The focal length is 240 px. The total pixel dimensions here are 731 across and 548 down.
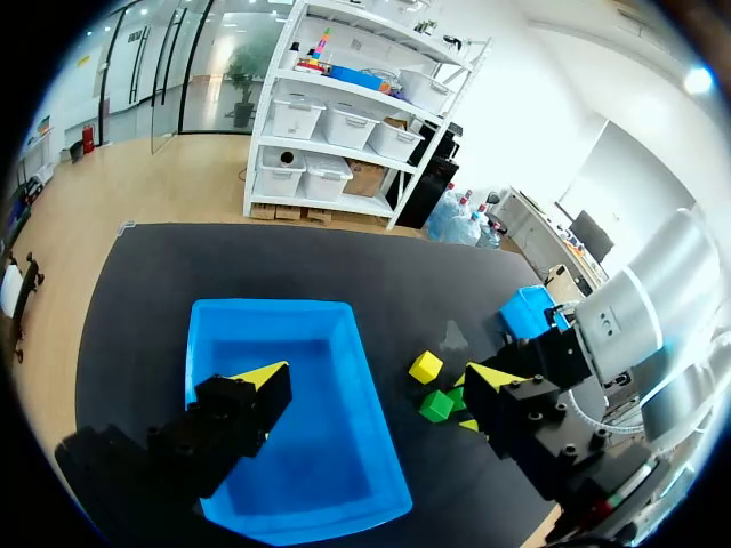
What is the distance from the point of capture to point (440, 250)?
56.4 centimetres

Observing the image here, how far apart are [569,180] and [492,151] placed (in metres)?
1.770

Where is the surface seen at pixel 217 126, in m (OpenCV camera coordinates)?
(-1.894, -1.824, 1.958)

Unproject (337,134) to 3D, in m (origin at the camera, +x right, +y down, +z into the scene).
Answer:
(-0.231, -0.858, 1.225)

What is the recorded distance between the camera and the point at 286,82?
1159mm

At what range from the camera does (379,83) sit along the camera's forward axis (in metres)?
1.028

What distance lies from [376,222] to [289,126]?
3.323 feet

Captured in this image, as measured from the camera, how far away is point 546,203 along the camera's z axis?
276.2 cm

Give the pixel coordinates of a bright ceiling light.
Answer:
(697, 80)

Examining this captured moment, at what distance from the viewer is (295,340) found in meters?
0.276

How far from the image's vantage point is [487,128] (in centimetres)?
188.3

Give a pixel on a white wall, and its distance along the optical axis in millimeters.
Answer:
(537,103), 1666 millimeters

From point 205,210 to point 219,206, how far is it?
0.115m

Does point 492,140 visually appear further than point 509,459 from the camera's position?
Yes

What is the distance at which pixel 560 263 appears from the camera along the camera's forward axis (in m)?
2.316

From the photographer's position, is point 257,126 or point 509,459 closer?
point 509,459

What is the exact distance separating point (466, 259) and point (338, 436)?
1.679ft

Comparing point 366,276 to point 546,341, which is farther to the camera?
point 366,276

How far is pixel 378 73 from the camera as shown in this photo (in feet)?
3.514
